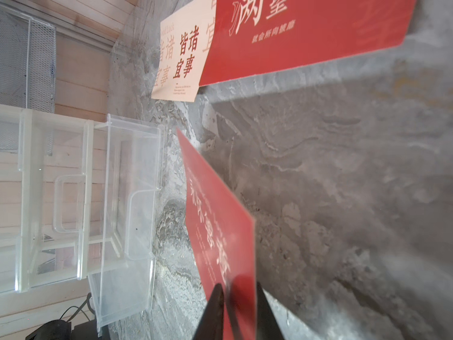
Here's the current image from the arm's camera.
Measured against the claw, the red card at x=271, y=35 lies right.
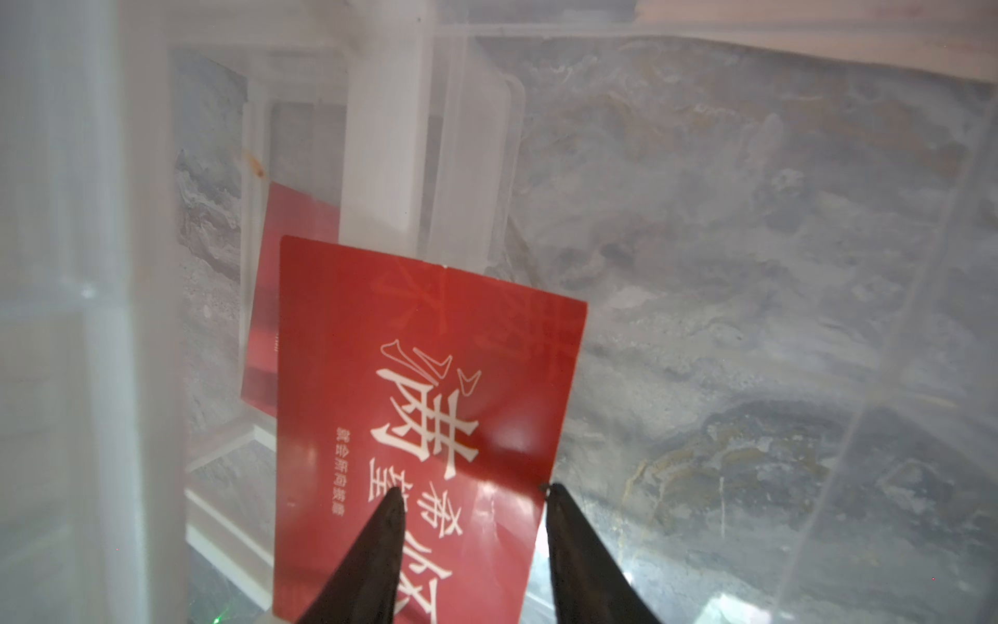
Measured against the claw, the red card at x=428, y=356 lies left.
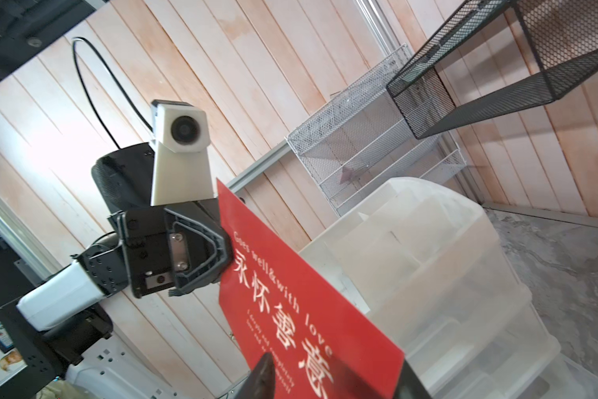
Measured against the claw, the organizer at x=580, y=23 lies right.
